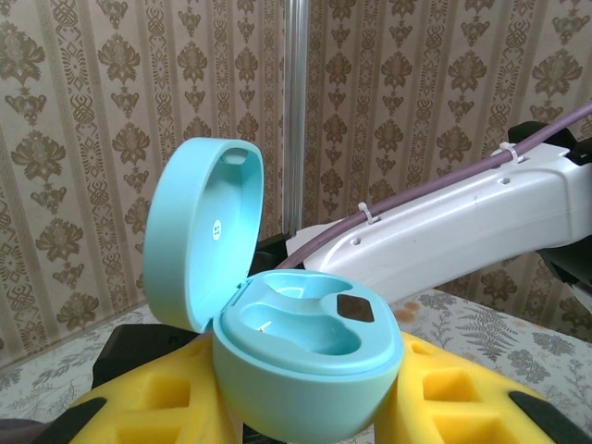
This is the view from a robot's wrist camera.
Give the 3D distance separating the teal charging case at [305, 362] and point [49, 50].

62.6cm.

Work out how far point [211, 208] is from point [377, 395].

5.7cm.

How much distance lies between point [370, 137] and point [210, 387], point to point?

81.3cm.

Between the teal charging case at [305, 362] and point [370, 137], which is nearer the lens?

The teal charging case at [305, 362].

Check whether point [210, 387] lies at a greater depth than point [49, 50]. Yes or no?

No.

